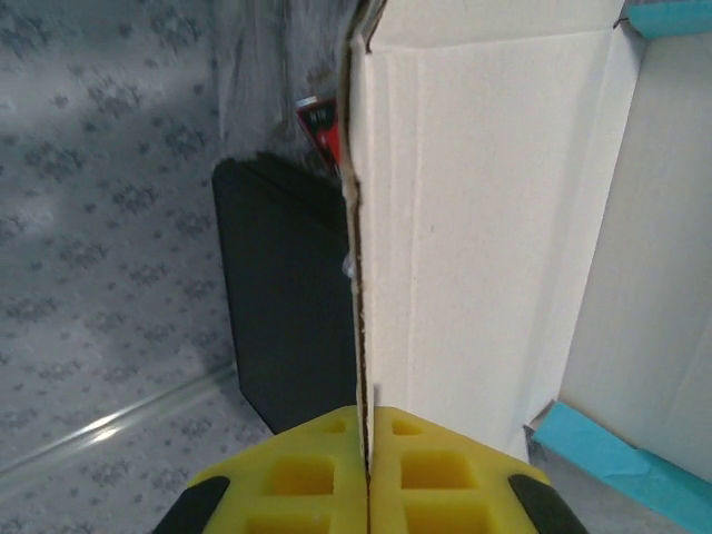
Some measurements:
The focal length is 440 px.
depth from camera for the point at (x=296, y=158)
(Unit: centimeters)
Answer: 38.9 centimetres
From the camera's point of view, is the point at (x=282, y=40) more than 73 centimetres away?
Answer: no
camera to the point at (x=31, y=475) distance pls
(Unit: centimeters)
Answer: 60.9 centimetres
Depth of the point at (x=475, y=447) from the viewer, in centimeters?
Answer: 7.1 centimetres
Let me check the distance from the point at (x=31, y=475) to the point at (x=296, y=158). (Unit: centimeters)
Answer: 60.5 centimetres
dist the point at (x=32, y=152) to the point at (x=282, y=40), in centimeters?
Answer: 26.2 centimetres
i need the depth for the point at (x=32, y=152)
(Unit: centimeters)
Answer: 40.6 centimetres
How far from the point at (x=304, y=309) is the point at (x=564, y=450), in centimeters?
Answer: 19.1 centimetres
